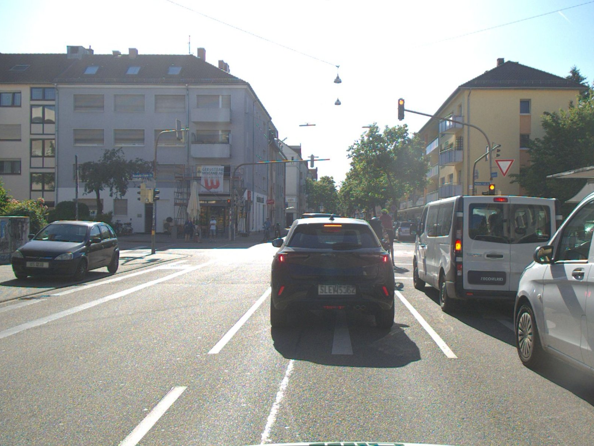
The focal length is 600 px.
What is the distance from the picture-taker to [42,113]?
178 ft

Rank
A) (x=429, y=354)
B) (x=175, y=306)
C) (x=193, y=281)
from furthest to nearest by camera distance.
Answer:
(x=193, y=281) → (x=175, y=306) → (x=429, y=354)

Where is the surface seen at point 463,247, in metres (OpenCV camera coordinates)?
(2.70, 0.38, 9.65)

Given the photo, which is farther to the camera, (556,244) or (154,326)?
(154,326)

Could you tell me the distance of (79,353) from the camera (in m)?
7.11

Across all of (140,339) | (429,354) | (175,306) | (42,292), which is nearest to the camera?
(429,354)

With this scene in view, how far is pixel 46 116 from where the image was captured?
54.9 meters

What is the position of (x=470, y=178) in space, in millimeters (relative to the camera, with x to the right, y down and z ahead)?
(14591, -3591, 49655)

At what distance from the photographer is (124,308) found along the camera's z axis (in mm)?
10674

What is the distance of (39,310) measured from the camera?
1075cm

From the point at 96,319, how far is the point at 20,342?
5.73 feet

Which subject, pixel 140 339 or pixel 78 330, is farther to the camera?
pixel 78 330

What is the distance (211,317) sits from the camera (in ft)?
31.1

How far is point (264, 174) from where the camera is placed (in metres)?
64.4

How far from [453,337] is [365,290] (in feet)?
4.35

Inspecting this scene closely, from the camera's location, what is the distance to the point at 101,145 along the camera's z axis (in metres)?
52.0

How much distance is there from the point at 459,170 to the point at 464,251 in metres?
45.0

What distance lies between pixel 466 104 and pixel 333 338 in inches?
1792

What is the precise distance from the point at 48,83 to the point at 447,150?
119ft

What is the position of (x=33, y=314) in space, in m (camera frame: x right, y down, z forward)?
(-4.37, 1.45, 10.18)

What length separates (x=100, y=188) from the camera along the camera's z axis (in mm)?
42503

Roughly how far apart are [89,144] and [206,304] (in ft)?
146

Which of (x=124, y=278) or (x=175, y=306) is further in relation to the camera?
(x=124, y=278)
